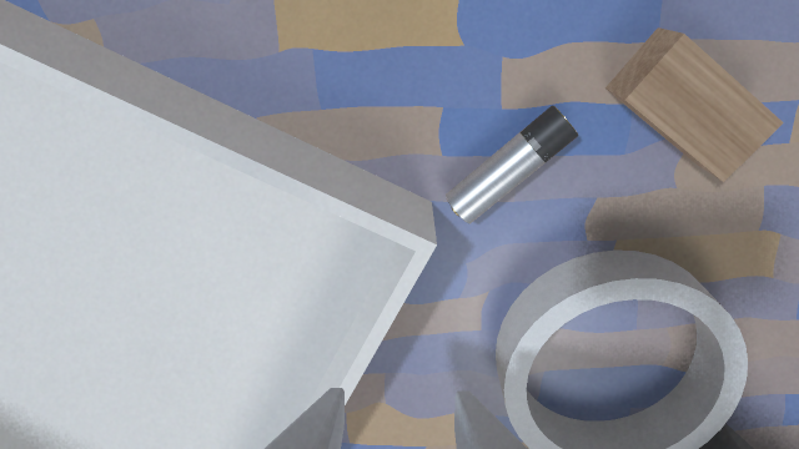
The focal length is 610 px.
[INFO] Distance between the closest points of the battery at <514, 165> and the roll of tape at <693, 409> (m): 0.04
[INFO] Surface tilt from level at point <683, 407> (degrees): 90
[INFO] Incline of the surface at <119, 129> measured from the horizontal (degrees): 0
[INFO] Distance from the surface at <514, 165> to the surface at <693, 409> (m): 0.13
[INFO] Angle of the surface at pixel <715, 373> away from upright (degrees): 0
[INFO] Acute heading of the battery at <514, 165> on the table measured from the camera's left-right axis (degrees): 43
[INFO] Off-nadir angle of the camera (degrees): 23
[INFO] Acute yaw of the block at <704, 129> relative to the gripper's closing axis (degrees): 36
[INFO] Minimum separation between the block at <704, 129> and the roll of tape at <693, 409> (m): 0.04
